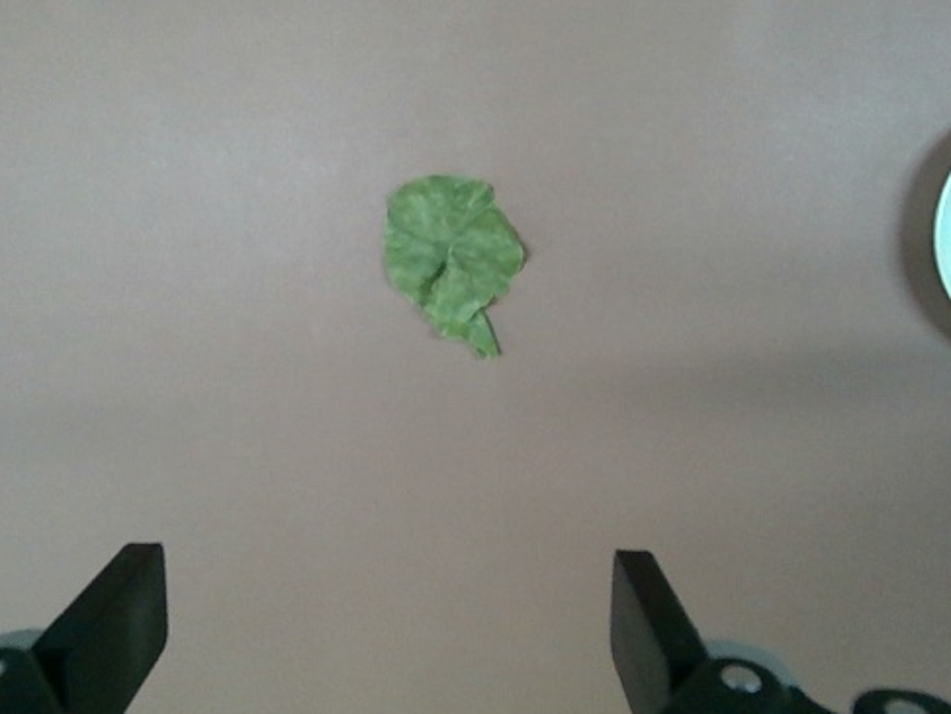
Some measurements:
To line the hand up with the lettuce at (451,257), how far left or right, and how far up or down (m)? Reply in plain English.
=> Translate 0.019 m to the right and 0.059 m up.
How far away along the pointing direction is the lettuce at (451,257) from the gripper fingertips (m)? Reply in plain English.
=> About 0.431 m, forward only.
